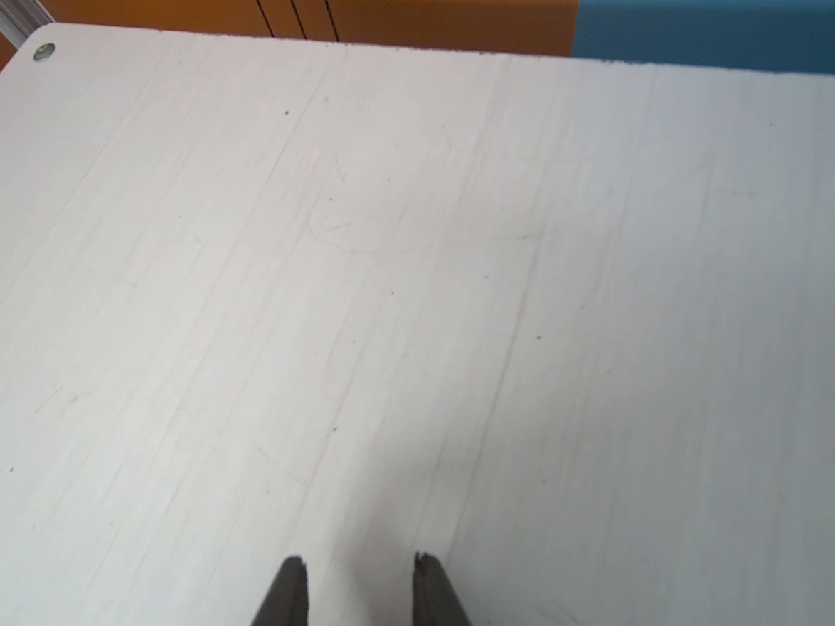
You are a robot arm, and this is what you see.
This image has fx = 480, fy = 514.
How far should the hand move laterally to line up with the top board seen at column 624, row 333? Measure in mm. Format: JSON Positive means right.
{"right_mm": 60}
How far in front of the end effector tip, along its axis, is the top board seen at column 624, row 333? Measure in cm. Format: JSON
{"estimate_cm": 3.5}
